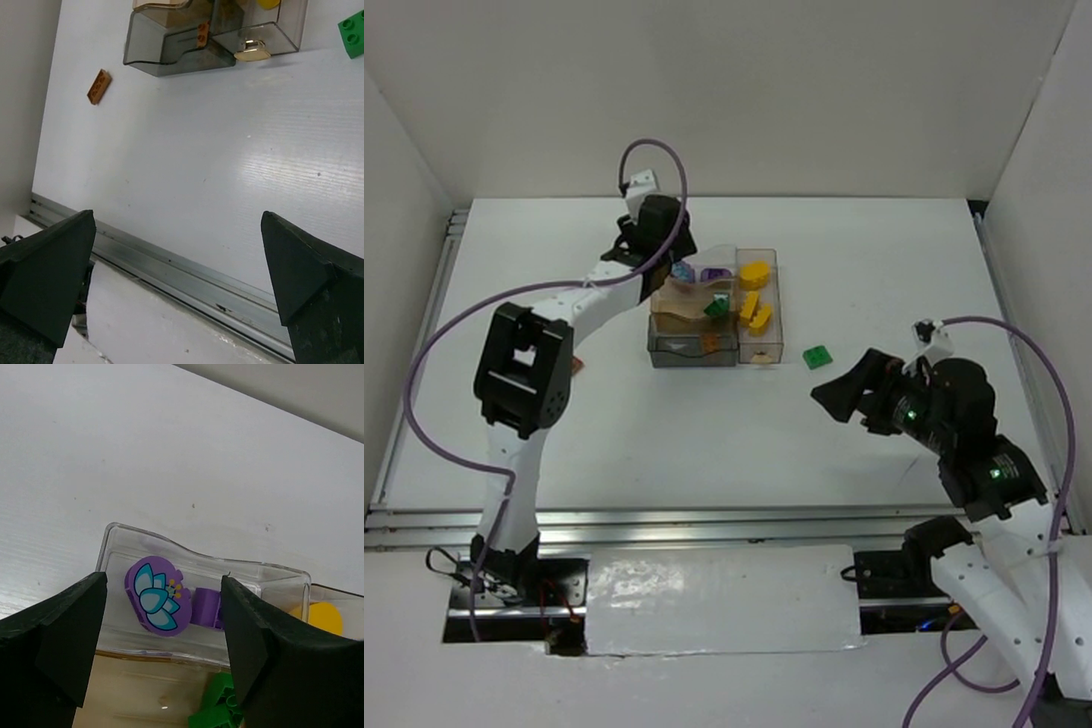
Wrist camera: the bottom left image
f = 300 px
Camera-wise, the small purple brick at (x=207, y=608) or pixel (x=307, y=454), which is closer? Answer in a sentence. Looking at the small purple brick at (x=207, y=608) and pixel (x=307, y=454), what sits nearer the lens is the small purple brick at (x=207, y=608).
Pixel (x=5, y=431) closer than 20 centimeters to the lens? no
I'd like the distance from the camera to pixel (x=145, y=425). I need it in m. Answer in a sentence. Measured from the camera, pixel (x=145, y=425) is 0.288 meters away.
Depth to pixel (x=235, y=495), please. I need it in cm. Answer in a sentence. The z-distance from the camera to pixel (x=235, y=495) is 30.3 centimeters.
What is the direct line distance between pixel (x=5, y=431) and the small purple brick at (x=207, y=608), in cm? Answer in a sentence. As the crow flies, pixel (x=5, y=431) to the small purple brick at (x=207, y=608) is 22.7 centimeters.
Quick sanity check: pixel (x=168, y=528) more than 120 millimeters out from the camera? yes
